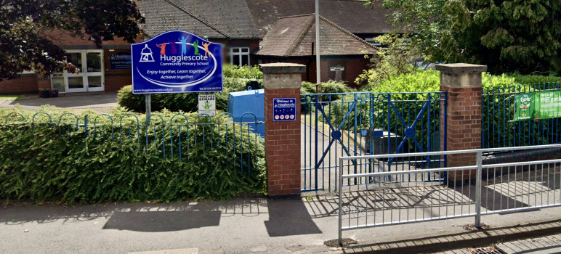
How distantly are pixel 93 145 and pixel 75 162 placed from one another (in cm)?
37

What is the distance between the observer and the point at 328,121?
7.98m

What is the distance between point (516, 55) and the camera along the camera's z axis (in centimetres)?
1237

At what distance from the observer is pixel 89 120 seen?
7.49m

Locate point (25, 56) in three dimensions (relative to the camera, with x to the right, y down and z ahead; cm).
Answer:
(-560, -155, 1057)

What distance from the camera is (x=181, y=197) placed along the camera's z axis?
730 centimetres

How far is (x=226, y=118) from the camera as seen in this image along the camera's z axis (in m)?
7.85

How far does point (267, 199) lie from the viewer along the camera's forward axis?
292 inches

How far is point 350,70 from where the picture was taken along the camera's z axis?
25.0 metres

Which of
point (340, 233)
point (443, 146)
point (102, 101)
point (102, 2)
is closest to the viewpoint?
point (340, 233)

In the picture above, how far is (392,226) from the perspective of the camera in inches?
257

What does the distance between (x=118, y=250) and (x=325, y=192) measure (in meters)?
3.35

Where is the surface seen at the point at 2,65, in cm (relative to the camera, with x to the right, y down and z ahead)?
(-622, -137, 1077)

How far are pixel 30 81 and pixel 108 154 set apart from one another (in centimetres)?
2055

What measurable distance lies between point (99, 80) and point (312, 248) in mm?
22108

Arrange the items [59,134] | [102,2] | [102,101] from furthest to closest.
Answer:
[102,101] > [102,2] > [59,134]

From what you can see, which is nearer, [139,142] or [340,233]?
[340,233]

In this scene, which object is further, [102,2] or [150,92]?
[102,2]

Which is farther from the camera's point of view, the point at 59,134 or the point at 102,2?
the point at 102,2

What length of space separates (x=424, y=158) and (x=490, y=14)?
18.2 ft

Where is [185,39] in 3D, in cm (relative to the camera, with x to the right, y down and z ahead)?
(-160, -148, 823)

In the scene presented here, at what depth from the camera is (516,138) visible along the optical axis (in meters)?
9.88

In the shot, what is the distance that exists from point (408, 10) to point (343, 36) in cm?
461
